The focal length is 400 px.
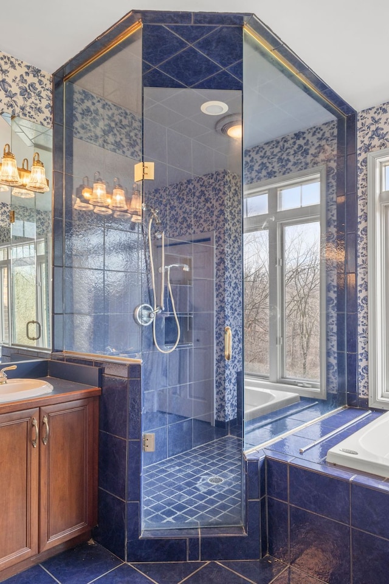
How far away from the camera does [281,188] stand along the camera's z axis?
2514 mm

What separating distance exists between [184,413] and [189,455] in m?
0.24

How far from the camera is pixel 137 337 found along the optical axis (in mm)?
2244

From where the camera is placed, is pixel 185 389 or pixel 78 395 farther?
pixel 185 389

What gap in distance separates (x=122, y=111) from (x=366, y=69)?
1.62m

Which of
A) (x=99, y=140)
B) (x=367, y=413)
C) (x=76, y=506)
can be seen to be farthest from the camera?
(x=367, y=413)

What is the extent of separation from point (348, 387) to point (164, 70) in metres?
2.59

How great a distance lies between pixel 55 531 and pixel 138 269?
1.42 m

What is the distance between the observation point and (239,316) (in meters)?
2.24

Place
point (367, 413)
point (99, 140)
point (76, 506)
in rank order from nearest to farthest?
1. point (76, 506)
2. point (99, 140)
3. point (367, 413)

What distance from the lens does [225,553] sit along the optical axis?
198cm

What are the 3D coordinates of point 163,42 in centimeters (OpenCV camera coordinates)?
(-17, -134, 213)

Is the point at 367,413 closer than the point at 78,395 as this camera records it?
No

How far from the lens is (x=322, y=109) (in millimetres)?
2873

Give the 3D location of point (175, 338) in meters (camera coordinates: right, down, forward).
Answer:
(-0.11, 0.28, 2.42)

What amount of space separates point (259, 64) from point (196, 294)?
4.56 ft

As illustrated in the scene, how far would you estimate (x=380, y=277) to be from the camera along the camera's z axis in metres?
3.04

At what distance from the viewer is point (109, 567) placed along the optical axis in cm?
193

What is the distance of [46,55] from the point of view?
94.5 inches

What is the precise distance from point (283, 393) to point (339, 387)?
0.76m

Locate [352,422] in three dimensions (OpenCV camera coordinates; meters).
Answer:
(1.07, 0.88, 2.68)

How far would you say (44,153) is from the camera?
2547 mm
